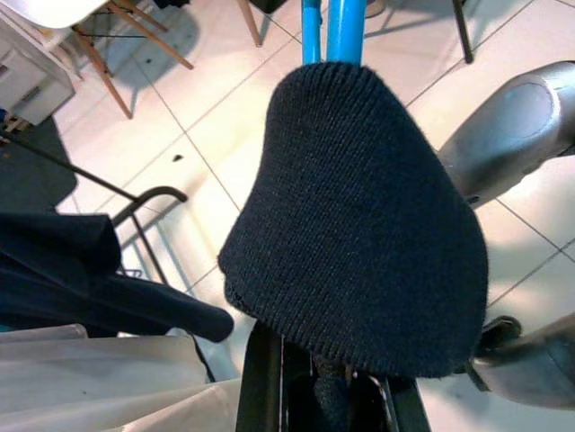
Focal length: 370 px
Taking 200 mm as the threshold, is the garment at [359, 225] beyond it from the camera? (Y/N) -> N.
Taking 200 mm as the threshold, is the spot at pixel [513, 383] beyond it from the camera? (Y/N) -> Y.
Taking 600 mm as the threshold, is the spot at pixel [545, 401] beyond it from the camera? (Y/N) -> N.
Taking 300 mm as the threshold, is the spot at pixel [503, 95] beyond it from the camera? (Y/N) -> Y.
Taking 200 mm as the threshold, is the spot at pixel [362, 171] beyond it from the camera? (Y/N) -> N.
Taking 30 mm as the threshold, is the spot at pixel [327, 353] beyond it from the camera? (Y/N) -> Y.
